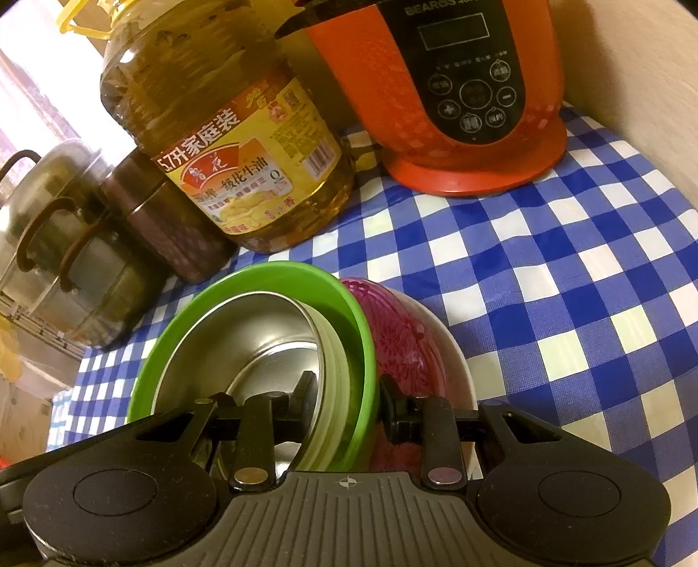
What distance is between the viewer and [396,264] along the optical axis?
0.882 feet

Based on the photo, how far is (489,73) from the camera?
17.2cm

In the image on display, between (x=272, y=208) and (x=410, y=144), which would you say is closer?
(x=410, y=144)

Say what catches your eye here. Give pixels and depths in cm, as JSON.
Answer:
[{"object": "steel bowl", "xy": [259, 336], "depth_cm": 16.8}, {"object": "patterned bowl", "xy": [405, 344], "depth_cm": 16.1}]

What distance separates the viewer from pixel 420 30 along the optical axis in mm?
157

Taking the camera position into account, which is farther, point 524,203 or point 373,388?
point 524,203

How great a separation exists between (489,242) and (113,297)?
0.475 metres

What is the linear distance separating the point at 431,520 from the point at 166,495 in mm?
47

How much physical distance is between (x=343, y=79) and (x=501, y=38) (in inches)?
5.23

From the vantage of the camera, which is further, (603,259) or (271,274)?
(603,259)

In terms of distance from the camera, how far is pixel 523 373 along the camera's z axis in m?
0.173

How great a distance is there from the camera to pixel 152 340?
38.7 cm

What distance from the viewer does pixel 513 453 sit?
59mm

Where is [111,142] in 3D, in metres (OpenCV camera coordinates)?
(-0.357, -0.221, 0.371)

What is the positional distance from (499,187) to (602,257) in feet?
0.351

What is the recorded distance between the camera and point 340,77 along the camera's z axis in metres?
0.239

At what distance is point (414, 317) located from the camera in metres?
0.174

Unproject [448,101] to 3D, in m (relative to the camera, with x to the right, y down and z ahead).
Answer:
(0.069, -0.127, 0.197)
